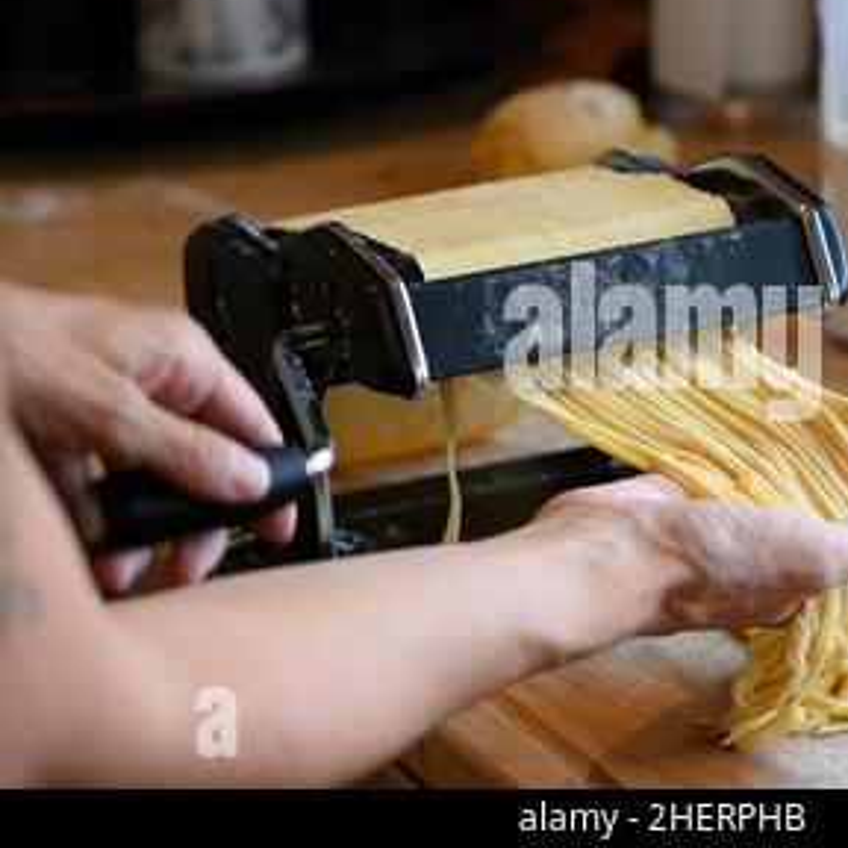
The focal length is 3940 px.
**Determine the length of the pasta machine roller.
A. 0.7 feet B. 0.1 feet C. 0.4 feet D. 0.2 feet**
A

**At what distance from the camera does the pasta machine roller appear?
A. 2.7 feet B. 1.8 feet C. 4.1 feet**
C

